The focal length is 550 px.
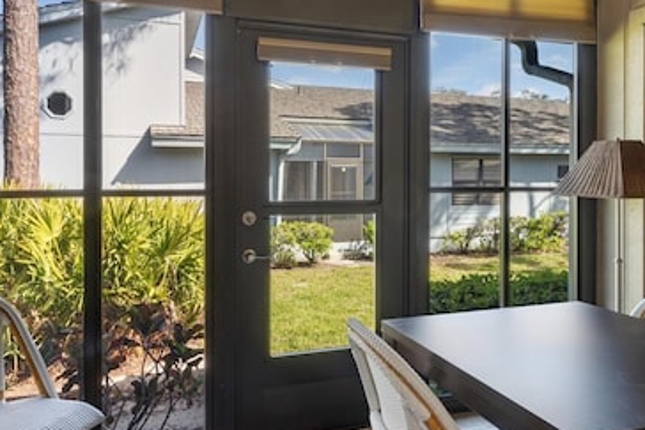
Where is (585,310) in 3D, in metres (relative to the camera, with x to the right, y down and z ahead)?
(0.99, 0.36, 2.09)

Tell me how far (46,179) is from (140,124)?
46 cm

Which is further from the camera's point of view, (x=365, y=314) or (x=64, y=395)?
(x=365, y=314)

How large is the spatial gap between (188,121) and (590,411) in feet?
6.46

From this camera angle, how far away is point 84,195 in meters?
2.36

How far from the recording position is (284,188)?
2.67m

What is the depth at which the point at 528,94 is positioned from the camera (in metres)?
3.08

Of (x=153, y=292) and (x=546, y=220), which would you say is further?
(x=546, y=220)

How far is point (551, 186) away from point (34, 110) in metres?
2.69

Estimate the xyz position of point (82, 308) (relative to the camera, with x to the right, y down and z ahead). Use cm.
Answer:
(-104, 40, 239)

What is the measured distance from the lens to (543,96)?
10.2 ft

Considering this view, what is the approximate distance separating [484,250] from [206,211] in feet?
5.06

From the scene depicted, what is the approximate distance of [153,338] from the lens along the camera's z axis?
2.53 m

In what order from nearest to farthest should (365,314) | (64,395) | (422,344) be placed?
1. (422,344)
2. (64,395)
3. (365,314)

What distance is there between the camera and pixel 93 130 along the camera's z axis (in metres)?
2.35

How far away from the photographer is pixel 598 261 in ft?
10.6

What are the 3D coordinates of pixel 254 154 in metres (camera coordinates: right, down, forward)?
(-0.32, -0.29, 2.59)

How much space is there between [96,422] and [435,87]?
86.3 inches

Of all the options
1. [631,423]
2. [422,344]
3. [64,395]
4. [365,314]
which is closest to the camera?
[631,423]

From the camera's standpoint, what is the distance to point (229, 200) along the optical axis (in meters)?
2.55

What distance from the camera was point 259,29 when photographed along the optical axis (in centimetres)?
257

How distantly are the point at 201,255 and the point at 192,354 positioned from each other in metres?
0.47

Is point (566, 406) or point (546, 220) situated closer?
point (566, 406)
